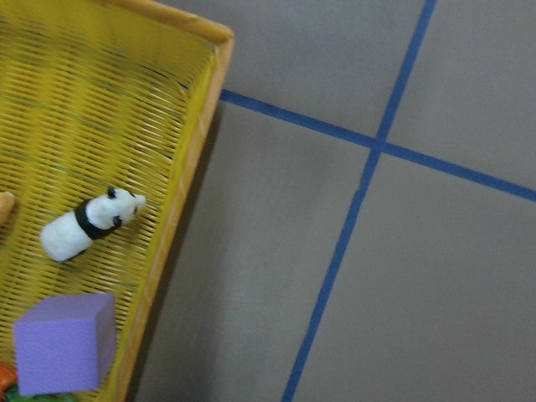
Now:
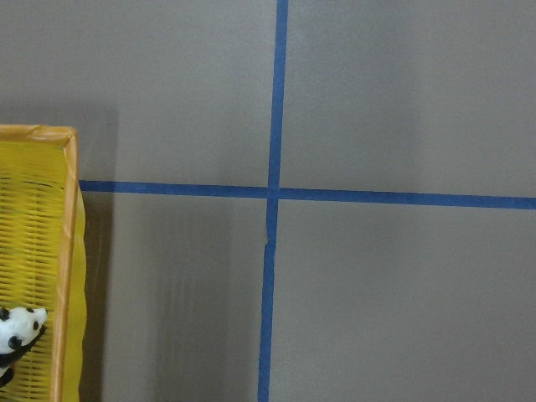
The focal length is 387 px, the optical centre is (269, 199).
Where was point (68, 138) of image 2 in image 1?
[224, 38]
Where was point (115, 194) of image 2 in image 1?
[226, 104]
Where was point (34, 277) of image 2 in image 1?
[129, 163]
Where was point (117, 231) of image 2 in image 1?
[219, 140]
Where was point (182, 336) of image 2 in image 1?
[256, 252]
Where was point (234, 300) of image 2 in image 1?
[313, 232]
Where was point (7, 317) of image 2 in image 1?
[114, 196]
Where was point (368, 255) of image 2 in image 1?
[444, 224]
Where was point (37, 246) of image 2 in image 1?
[139, 134]
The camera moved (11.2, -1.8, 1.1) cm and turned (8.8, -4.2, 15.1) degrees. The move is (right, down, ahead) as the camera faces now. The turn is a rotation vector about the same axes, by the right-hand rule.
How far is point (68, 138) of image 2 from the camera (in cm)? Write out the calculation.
In image 1: (224, 38)
Lens distortion: small
Corrected for the turn = (224, 38) rotated by (-8.8, 4.2, -15.1) degrees = (223, 117)
Shift in x = 223 - 68 = 155 px
Pixels from centre = 223 - 269 = -46 px
Depth = (focal length * move right - pixels from centre * move ahead) / shift = (387 * 11.2 - (-46) * 1.1) / 155 = (4334.4 - (-50.6)) / 155 = 4385 / 155 = 28.3 cm
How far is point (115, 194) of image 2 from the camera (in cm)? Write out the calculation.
In image 1: (226, 104)
Lens distortion: small
Corrected for the turn = (226, 104) rotated by (-8.8, 4.2, -15.1) degrees = (240, 175)
Shift in x = 240 - 115 = 125 px
Pixels from centre = 240 - 269 = -29 px
Depth = (focal length * move right - pixels from centre * move ahead) / shift = (387 * 11.2 - (-29) * 1.1) / 125 = (4334.4 - (-31.9)) / 125 = 4366.3 / 125 = 34.9 cm
